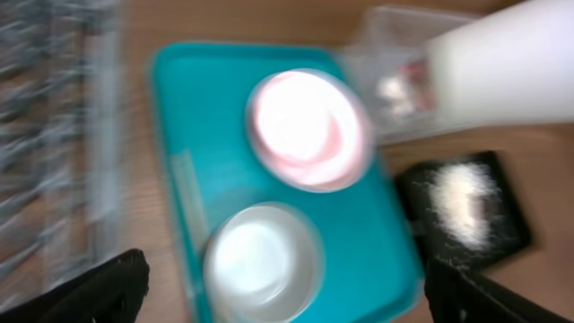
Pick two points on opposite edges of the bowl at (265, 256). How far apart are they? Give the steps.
Real size ≈ 12.7 cm
Edge pixels: (204, 262), (322, 262)
Size in the image = 322 - 204 = 118 px
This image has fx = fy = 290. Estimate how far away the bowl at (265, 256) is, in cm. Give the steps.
Distance = focal length * real size / size in the image = 290 * 12.7 / 118 = 31.2 cm
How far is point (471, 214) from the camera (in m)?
0.52
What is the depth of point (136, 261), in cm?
8.9
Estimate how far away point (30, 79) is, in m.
0.30
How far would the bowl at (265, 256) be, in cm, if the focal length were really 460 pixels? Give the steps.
Distance = focal length * real size / size in the image = 460 * 12.7 / 118 = 49.5 cm
